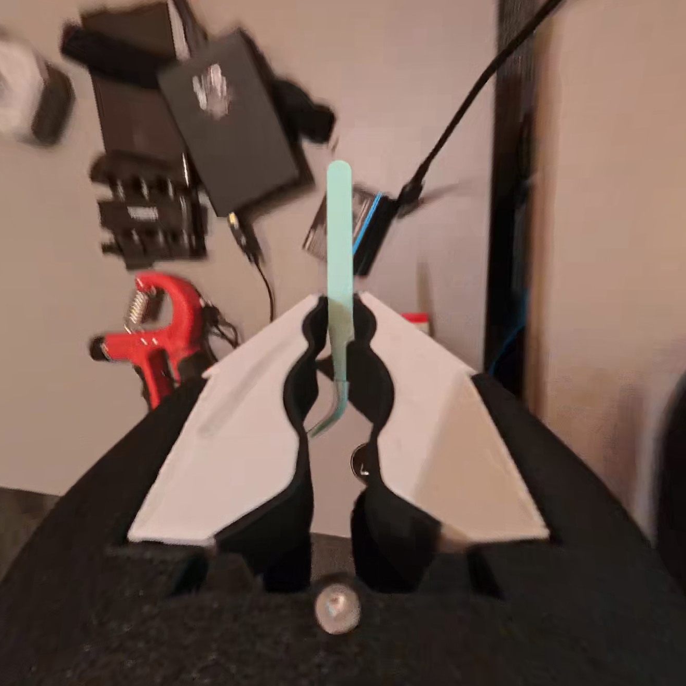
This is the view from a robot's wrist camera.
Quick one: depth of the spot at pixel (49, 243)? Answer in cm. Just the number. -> 33
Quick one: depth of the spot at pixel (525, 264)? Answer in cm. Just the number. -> 16
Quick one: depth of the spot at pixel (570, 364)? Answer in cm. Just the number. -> 15
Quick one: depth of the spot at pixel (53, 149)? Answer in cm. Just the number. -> 33
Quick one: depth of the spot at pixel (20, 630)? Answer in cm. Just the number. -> 5
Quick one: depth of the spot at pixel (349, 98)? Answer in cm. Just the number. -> 17
